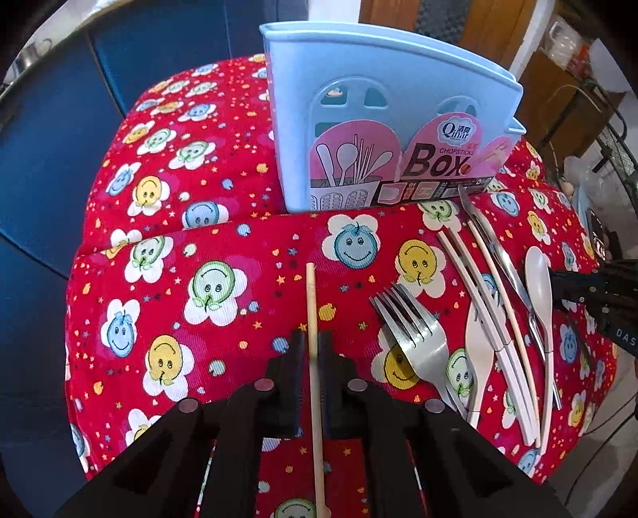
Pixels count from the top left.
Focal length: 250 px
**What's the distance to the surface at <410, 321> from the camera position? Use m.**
0.120

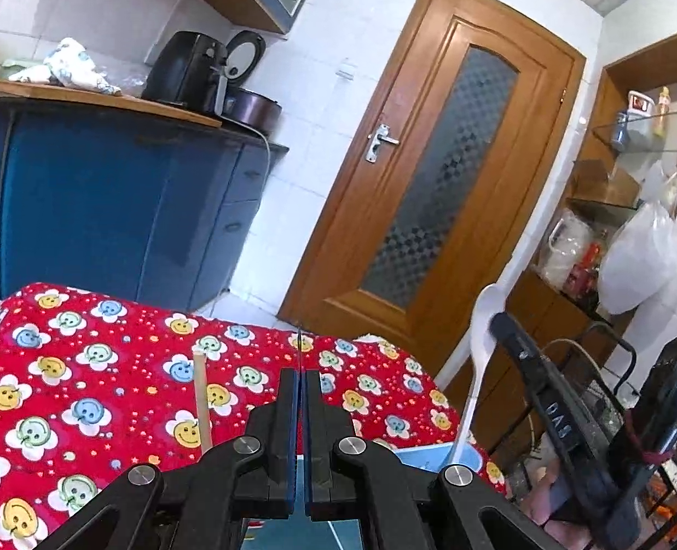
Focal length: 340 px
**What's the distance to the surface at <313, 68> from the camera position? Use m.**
1.322

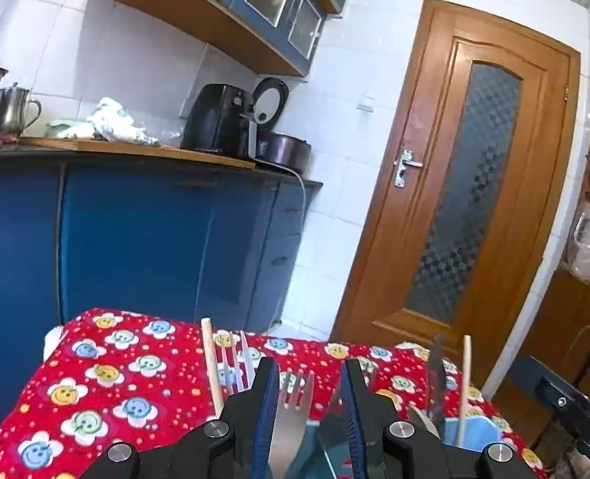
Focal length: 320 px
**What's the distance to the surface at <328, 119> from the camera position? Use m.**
1.522

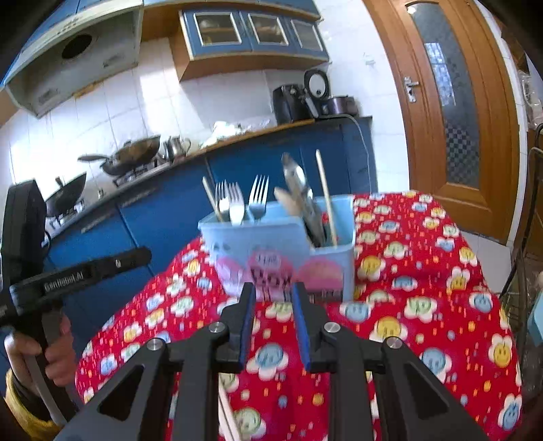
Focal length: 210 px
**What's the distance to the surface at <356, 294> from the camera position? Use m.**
0.252

